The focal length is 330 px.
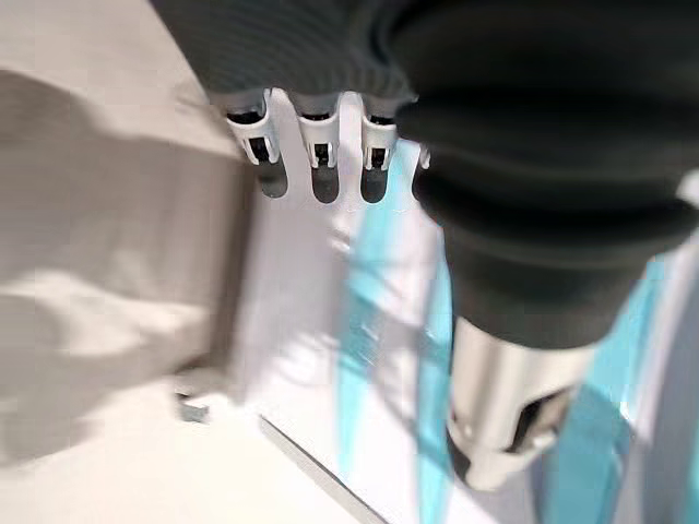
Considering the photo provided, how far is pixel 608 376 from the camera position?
264mm

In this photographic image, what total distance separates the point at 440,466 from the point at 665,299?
24.4cm

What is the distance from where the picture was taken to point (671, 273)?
24.1 centimetres

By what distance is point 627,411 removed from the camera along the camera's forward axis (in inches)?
10.08

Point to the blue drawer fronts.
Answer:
[371,329]

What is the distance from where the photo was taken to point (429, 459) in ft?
1.16

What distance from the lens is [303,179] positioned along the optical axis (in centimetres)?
48.8

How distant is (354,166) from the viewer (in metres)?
0.42

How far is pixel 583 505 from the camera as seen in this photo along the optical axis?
0.894 feet

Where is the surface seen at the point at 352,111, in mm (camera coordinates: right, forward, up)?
(10, 425, 224)

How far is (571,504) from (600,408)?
0.09 meters

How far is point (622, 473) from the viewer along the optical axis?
0.843 ft

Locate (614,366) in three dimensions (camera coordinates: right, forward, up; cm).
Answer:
(21.1, 26.2, -6.1)
